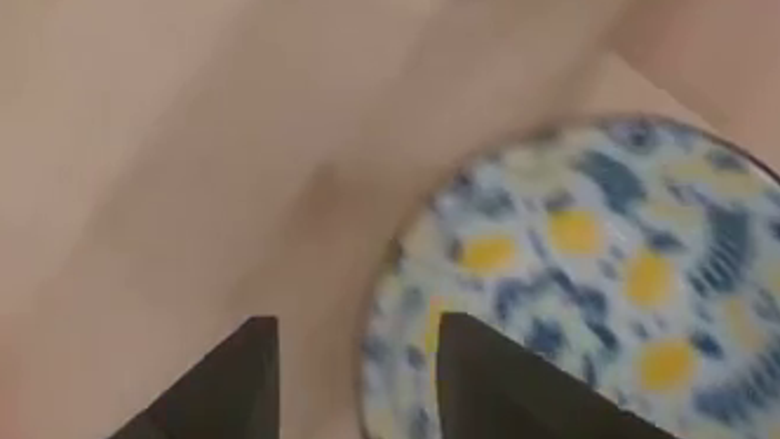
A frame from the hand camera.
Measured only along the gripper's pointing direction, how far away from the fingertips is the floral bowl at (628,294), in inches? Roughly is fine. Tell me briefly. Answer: 4 in along the approach axis.
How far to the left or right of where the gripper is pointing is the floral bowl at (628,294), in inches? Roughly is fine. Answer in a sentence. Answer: It comes to 3 in to the right.
